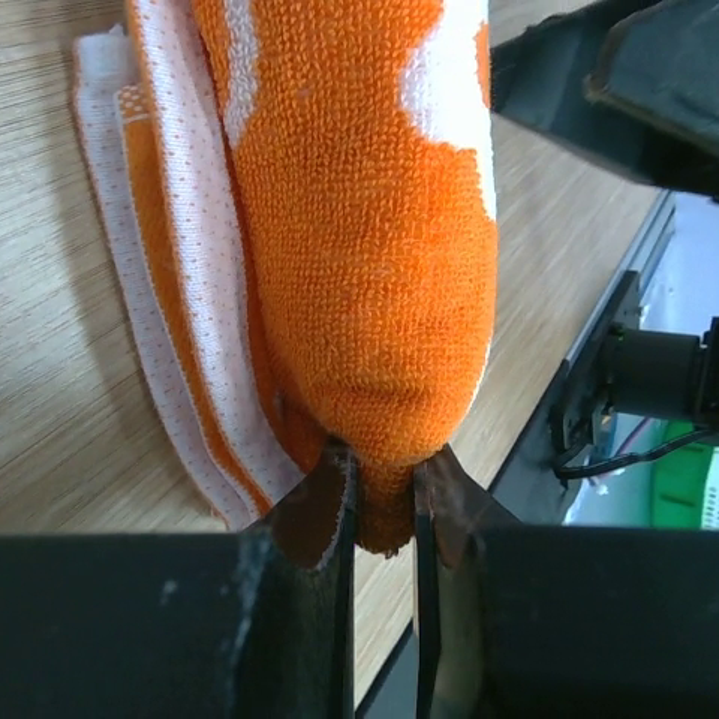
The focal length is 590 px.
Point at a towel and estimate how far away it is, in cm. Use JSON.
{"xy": [289, 153], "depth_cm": 10.7}
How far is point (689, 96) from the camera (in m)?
0.12
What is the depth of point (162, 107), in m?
0.11
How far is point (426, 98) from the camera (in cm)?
10.1
